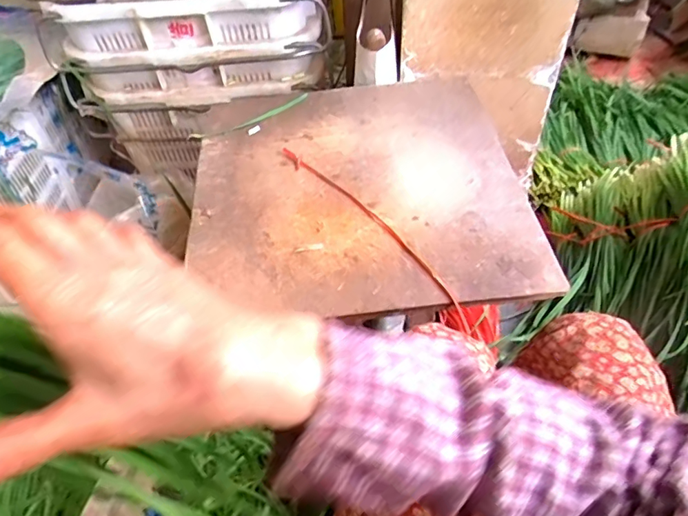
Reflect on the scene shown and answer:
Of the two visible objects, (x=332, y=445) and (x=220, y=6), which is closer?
(x=332, y=445)

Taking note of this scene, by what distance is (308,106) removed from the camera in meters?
0.785

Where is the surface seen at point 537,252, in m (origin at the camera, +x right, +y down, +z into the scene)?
(0.222, -0.006, 0.571)

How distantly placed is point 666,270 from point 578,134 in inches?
18.86

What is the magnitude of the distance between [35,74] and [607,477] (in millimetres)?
1062

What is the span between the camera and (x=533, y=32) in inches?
29.54

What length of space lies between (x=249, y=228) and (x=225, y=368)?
0.433 m

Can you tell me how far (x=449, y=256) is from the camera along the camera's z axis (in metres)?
0.575

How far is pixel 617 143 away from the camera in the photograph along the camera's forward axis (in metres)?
1.166

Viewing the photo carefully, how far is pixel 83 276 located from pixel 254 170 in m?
0.494

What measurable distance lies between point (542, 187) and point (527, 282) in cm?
61.3

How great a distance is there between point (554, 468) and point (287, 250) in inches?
15.94

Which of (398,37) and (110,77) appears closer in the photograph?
(398,37)

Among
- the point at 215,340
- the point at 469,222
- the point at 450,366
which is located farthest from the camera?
the point at 469,222

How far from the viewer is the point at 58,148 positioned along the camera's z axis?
1.050 meters

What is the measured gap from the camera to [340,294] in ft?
1.791

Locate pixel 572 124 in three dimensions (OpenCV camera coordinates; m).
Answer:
(0.547, -0.320, 1.192)

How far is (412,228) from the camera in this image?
0.601 metres

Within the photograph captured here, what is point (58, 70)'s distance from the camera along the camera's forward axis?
0.886 meters

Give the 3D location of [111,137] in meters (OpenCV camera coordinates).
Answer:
(-0.471, -0.244, 1.008)

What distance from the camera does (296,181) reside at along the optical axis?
26.37 inches

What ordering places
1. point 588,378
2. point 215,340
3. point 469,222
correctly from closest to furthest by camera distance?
point 215,340 < point 588,378 < point 469,222

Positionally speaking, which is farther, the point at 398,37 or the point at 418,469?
the point at 398,37
